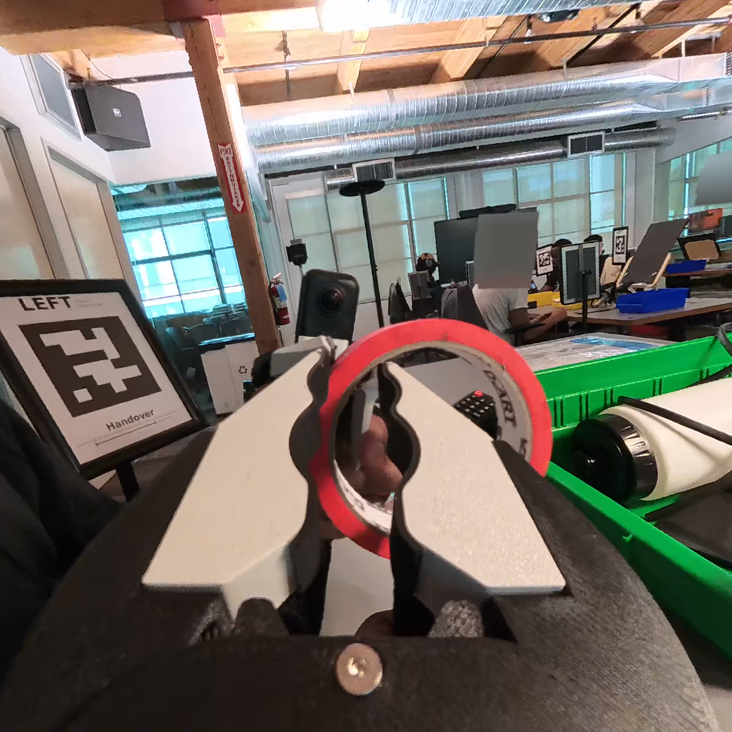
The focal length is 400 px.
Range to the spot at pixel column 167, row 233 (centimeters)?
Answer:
486.3 cm
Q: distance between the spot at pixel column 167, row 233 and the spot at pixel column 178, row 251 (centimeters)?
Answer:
22.9 cm
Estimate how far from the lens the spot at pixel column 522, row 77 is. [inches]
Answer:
175.7 in
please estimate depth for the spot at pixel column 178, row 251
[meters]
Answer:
4.927 m
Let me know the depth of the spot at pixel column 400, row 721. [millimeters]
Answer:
43 mm
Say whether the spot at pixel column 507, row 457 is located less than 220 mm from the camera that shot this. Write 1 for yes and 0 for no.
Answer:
1
